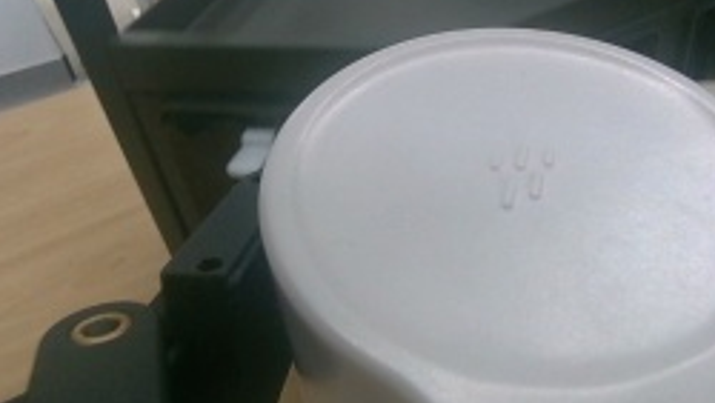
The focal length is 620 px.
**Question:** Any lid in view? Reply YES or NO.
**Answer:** YES.

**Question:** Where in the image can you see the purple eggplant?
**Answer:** Not found.

